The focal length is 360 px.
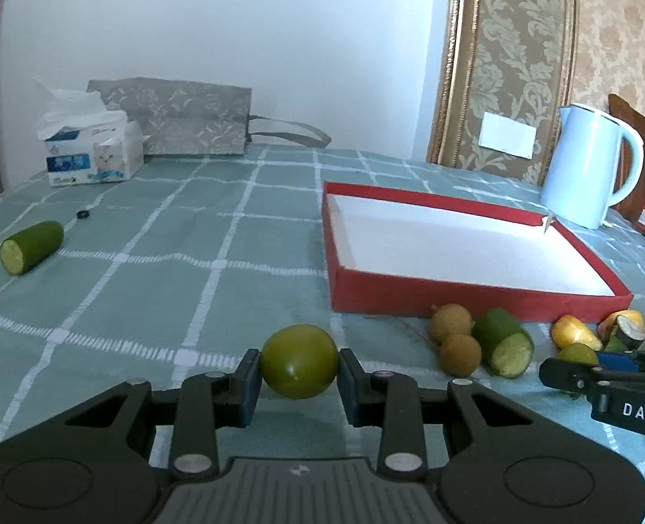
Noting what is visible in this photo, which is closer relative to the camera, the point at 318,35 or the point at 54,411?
the point at 54,411

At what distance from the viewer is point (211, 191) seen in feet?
1.374

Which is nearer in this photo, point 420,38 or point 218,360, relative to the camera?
point 218,360

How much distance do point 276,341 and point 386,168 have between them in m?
0.539

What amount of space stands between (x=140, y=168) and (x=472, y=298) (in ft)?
1.573

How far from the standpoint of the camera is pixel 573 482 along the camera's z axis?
0.148 ft

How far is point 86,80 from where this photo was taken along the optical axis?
69.4 cm

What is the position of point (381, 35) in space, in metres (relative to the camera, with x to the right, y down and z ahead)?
(0.151, -0.547, 0.737)

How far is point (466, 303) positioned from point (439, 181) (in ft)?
1.368

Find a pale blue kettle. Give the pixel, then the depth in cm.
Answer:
[590, 168], 53.0 cm

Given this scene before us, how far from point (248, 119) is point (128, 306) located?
451mm

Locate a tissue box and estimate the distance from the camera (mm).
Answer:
(92, 154), 392 mm

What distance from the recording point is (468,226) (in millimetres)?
411

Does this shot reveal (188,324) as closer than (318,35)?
Yes

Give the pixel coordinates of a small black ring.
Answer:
(83,214)

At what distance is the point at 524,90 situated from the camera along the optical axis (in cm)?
73.3

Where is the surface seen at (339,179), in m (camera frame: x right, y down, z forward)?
(0.026, -0.122, 0.521)

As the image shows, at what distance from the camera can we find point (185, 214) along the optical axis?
1.152 ft

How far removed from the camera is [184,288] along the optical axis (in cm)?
24.4

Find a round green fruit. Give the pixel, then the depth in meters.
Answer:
(299, 362), 0.131 meters

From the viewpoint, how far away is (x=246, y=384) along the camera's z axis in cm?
10.5

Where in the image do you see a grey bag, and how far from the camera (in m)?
(188,115), 0.519 m
